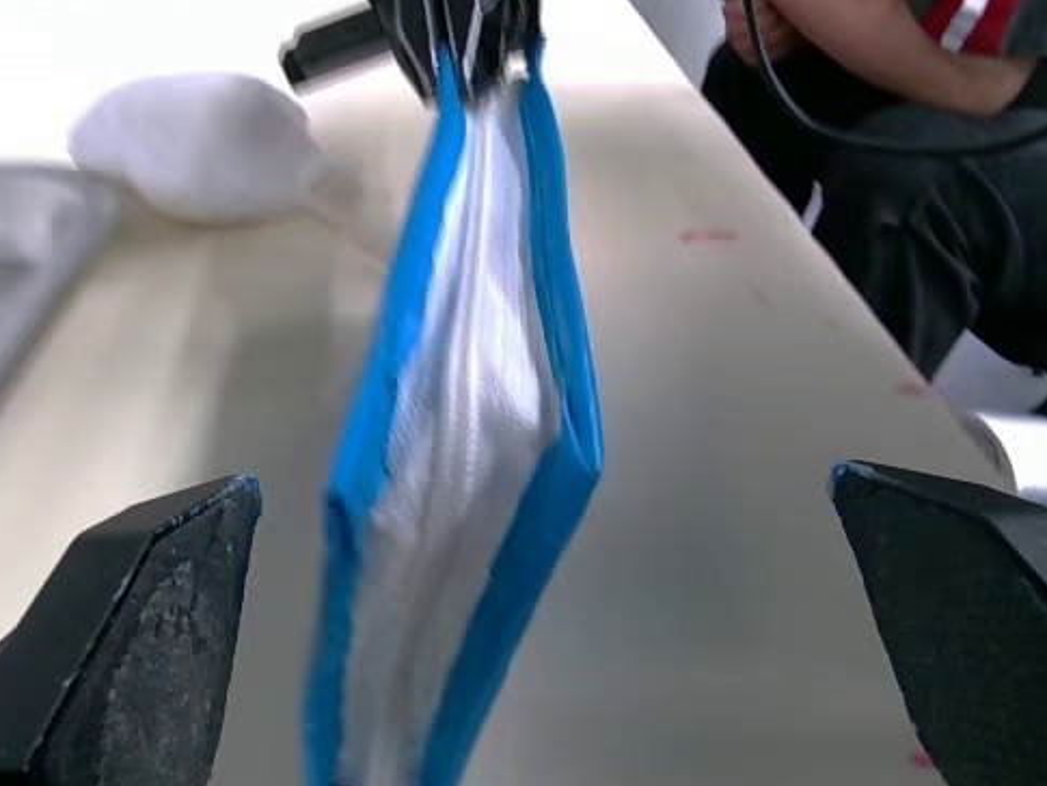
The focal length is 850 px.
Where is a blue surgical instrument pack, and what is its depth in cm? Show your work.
Pixel: (467, 435)
Opposite edges: (343, 429), (592, 493)
Span in pixels = sqrt((592 - 343)^2 + (493 - 429)^2) = 257 px
Physical span ≈ 3.4 cm
Depth = focal length * physical span / span in pixels = 850 * 3.4 / 257 = 11.2 cm
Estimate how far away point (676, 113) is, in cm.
39.7
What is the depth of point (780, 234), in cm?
30.0
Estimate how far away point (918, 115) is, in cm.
84.3
